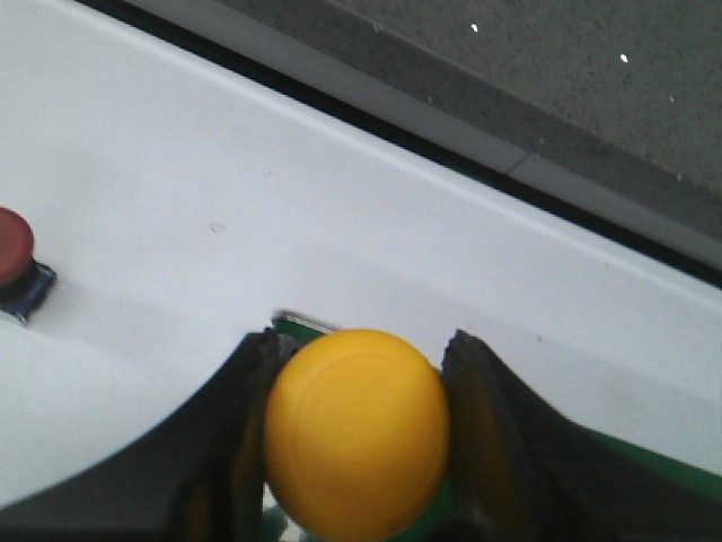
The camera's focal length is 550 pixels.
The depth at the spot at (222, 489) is 3.1 inches.
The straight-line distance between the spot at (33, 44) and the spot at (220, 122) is 4.8 inches.
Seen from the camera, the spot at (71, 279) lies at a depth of 12.0 inches.
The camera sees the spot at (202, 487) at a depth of 2.7 inches.
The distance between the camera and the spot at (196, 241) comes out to 13.2 inches.
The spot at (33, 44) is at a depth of 13.8 inches.
